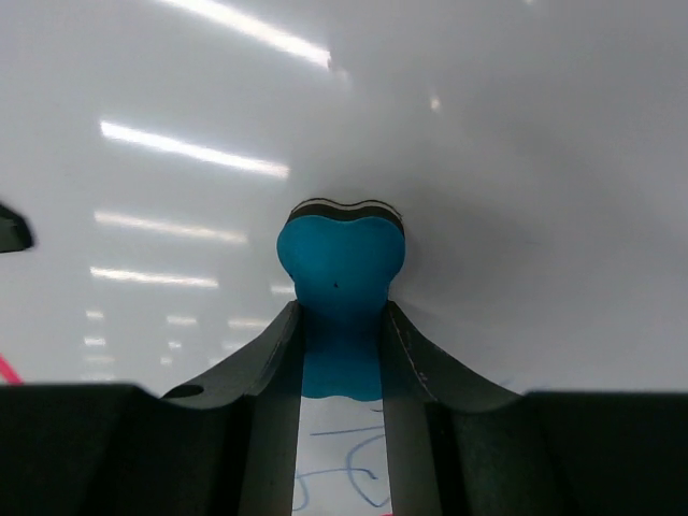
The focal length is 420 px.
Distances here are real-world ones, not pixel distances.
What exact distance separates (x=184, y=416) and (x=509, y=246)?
0.13 meters

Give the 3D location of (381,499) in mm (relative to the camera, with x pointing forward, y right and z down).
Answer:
(212, 18, 120)

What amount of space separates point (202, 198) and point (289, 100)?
4.6cm

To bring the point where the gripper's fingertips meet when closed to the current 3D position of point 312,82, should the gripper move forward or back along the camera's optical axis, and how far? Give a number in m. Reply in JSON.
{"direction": "back", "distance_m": 0.023}

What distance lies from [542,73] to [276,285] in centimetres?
11.1

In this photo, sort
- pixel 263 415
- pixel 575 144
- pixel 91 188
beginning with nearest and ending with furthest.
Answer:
pixel 263 415
pixel 575 144
pixel 91 188

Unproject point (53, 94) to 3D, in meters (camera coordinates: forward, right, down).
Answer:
(0.136, -0.096, -0.056)

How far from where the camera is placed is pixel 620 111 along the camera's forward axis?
0.12 m

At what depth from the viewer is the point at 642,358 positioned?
0.515 ft

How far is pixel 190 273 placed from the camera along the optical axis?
6.25 inches

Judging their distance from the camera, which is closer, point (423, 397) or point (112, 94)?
point (423, 397)

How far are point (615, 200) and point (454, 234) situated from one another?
0.05 m

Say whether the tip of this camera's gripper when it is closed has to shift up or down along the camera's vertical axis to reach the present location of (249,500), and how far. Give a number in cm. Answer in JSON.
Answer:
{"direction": "down", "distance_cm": 2.1}

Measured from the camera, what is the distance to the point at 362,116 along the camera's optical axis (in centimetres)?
13.0

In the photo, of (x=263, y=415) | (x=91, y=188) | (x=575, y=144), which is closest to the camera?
(x=263, y=415)

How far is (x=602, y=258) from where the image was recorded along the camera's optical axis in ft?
0.47

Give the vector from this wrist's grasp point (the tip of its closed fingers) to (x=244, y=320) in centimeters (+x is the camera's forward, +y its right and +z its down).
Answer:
(1.6, -3.8, 0.5)

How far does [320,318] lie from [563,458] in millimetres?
110

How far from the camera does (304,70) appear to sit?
0.13 m

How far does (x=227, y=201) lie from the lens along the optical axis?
5.72 inches

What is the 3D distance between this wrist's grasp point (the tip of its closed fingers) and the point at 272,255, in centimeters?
3.3

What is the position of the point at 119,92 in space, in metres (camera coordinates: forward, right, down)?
(0.134, -0.072, -0.055)

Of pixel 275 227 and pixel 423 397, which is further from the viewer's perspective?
pixel 275 227

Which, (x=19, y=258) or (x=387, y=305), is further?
(x=19, y=258)

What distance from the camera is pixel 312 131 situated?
0.436 feet

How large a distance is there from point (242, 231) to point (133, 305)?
0.193ft

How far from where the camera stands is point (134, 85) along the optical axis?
13.2 cm
